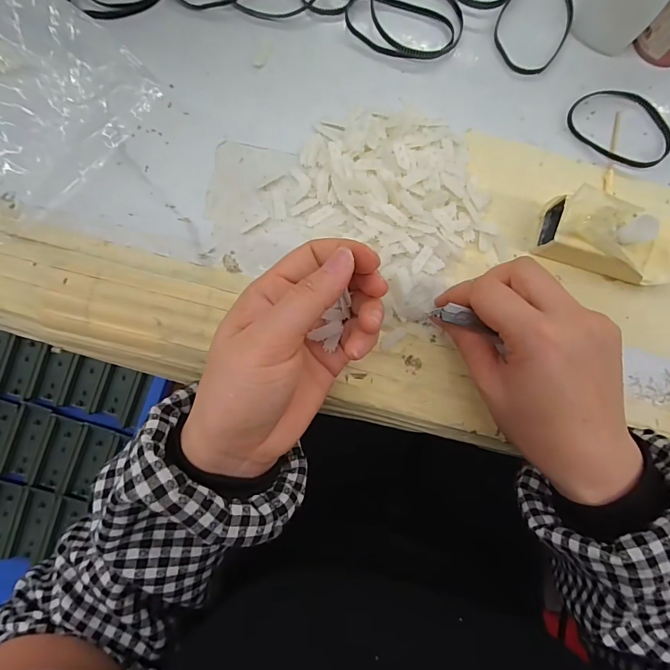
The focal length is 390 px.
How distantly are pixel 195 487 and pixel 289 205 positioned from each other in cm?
17.4

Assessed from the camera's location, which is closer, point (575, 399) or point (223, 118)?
point (575, 399)

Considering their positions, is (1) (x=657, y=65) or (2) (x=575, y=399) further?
(1) (x=657, y=65)

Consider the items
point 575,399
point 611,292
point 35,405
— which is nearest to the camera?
point 575,399

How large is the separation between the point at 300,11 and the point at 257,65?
0.046 m

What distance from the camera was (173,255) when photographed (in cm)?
26.2

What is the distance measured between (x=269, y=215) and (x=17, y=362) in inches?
19.68

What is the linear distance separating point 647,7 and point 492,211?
145mm

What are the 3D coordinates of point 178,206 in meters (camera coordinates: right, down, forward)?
(-0.102, -0.085, 0.263)

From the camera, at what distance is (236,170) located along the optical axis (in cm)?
26.1

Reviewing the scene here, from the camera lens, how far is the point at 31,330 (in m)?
0.269

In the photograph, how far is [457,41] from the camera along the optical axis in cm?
25.3

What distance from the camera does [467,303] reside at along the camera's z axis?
0.208 m

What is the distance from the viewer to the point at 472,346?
0.735 feet

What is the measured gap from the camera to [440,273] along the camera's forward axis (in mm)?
251

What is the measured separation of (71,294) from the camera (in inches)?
10.18

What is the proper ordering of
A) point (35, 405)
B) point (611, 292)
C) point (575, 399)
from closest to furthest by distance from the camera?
point (575, 399) → point (611, 292) → point (35, 405)

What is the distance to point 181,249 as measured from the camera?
26.2cm

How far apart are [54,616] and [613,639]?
313mm

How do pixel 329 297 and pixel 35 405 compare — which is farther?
pixel 35 405

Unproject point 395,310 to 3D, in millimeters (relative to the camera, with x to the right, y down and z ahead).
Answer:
(40, -16, 249)

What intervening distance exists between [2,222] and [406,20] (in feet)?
0.965

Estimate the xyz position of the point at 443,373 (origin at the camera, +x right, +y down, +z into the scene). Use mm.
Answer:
(71, 24, 252)
